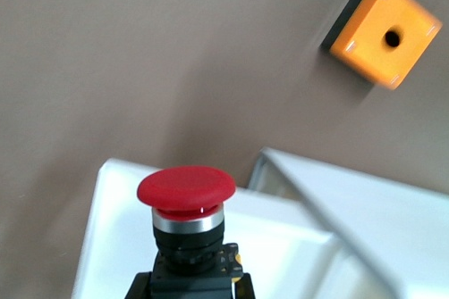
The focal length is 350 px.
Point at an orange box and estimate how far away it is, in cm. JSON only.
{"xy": [384, 34], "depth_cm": 35.1}
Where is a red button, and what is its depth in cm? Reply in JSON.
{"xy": [188, 191], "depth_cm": 13.4}
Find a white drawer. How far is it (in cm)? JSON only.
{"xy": [428, 245], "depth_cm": 26.8}
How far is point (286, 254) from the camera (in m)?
0.286
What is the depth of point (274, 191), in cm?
37.5
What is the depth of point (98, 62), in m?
0.380
